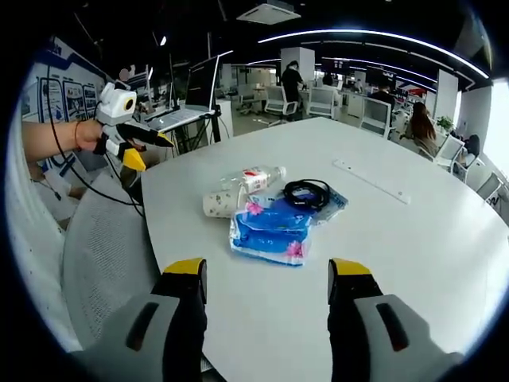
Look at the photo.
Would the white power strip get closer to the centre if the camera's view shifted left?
no
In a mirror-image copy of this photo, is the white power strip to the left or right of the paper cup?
left
